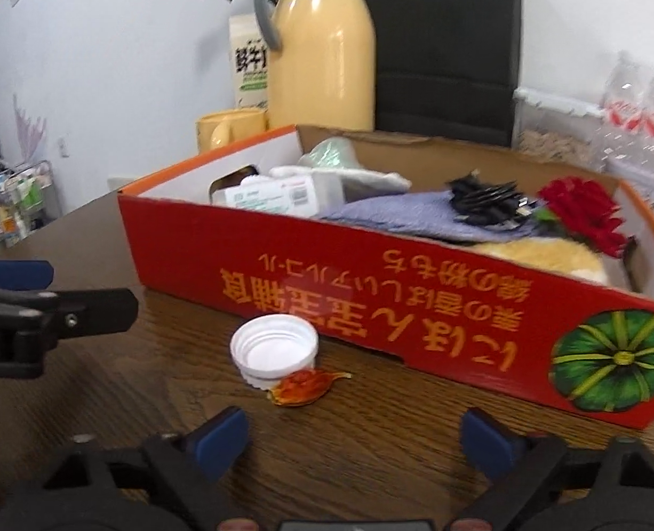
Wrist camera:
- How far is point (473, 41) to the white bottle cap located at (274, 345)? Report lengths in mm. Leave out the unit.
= 475
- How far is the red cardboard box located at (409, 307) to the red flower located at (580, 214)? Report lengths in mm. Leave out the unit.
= 106
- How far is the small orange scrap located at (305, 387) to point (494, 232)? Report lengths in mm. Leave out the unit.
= 123
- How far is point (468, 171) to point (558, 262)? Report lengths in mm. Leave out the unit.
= 200
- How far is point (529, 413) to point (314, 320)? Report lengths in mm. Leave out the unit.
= 114
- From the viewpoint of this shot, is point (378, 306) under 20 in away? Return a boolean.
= True
